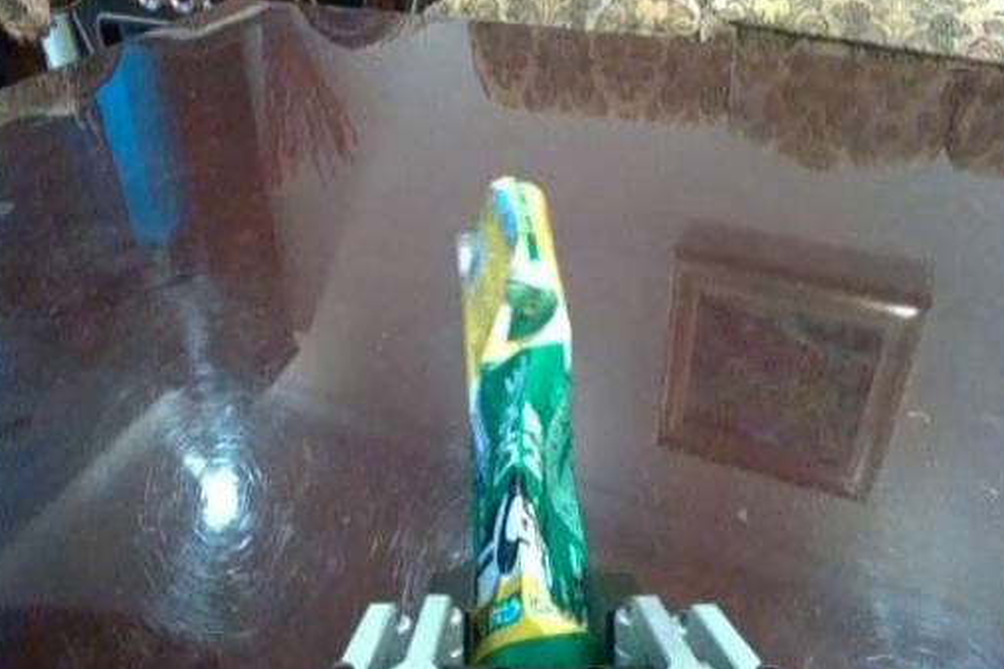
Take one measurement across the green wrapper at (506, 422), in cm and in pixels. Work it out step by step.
Actual size ≈ 3.8 cm
Edge pixels: (470, 424), (571, 420)
Size in the image = √((571 - 470)² + (424 - 420)²) = 101 px
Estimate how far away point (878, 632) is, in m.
0.229
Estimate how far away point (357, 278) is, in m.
0.404
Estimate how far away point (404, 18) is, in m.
0.860
